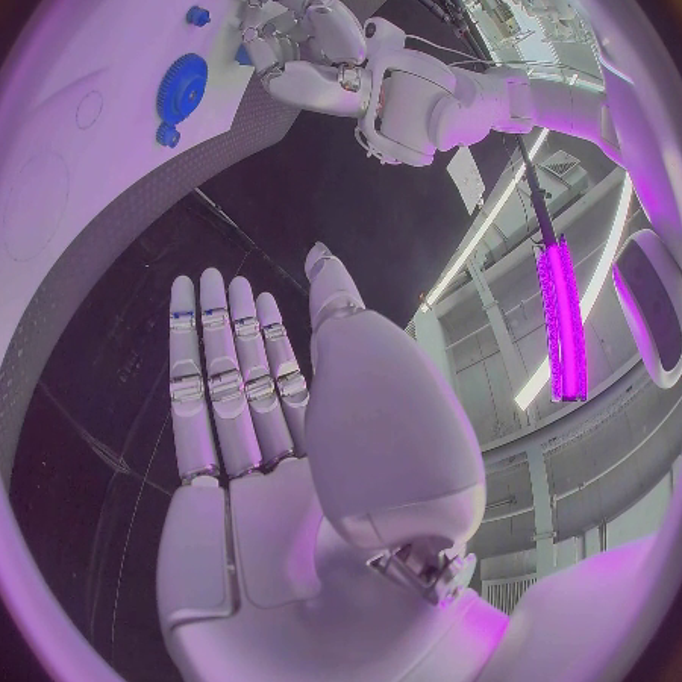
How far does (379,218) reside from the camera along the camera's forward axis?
0.94 m

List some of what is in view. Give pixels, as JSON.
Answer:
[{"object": "gear", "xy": [181, 87]}]

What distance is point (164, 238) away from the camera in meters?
0.54

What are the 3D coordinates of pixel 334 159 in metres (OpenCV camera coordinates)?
(-0.028, -0.649, 0.776)

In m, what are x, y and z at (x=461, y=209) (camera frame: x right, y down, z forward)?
(0.718, -0.615, 0.992)

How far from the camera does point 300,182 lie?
793mm

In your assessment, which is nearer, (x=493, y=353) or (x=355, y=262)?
(x=355, y=262)

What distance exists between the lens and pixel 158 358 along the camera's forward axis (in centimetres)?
49.8

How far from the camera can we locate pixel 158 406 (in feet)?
1.55

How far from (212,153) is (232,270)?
54.9cm

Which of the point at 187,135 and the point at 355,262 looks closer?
the point at 187,135

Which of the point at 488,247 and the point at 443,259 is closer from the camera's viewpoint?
the point at 443,259

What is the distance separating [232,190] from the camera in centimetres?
73.0

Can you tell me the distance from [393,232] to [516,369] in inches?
70.15

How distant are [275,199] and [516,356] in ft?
7.79

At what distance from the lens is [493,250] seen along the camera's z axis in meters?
2.35

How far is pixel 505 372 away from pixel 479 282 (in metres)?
0.96

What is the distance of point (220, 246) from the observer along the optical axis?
717mm
